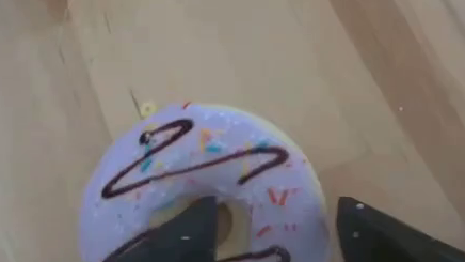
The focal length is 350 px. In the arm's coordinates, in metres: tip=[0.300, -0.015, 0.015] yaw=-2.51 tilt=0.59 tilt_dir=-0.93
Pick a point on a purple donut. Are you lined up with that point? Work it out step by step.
Purple donut: pixel (278, 214)
Where the gripper would land: (283, 211)
Offset right in the image ≈ -0.001 m
Offset up in the image ≈ -0.002 m
Image right, in the arm's axes = (cos(yaw), sin(yaw)) = (cos(-2.51), sin(-2.51)) = (-0.807, -0.590)
Image up, in the arm's axes = (-sin(yaw), cos(yaw)) = (0.590, -0.807)
Move = offset right × image right + offset up × image up = -0.001 × (-0.807, -0.590) + (-0.002) × (0.590, -0.807) = (0.000, 0.002) m
Goal = tip + move = (0.300, -0.015) + (0.000, 0.002) = (0.300, -0.013) m
Length of the move = √(0.000² + 0.002²) = 0.002 m
Lined up (within 0.02 m)? 0.002 < 0.02, so yes
